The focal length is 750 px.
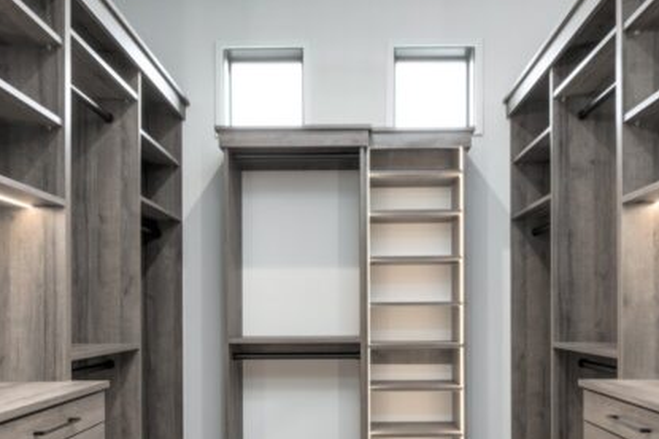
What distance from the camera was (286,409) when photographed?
4.07m

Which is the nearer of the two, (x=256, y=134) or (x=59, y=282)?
(x=59, y=282)

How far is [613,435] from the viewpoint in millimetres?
2146

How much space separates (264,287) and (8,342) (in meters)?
1.80

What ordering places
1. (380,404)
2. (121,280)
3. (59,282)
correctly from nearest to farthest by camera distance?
(59,282) → (121,280) → (380,404)

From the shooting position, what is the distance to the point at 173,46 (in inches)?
170

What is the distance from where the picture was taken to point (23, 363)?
98.4 inches

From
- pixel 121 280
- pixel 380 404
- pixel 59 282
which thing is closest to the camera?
pixel 59 282

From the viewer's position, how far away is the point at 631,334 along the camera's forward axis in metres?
2.45

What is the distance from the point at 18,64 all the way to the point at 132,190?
0.78m

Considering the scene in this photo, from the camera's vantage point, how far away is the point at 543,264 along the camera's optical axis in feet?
13.1

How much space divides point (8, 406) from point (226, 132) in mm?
2148

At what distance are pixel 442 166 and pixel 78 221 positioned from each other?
6.25 feet

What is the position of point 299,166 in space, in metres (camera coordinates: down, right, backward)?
(-0.27, -0.16, -4.11)

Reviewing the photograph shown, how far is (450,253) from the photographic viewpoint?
4086 millimetres

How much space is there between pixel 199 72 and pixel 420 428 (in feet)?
7.49

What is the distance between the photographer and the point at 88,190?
3.24m

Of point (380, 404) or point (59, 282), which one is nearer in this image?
point (59, 282)

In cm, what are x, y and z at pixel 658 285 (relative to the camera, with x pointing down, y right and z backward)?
(22, 109, -246)

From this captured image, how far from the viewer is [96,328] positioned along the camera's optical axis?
320 cm

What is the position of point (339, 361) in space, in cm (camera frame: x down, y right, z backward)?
(79, 5, -407)

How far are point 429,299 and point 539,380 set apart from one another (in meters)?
0.72

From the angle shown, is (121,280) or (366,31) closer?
(121,280)
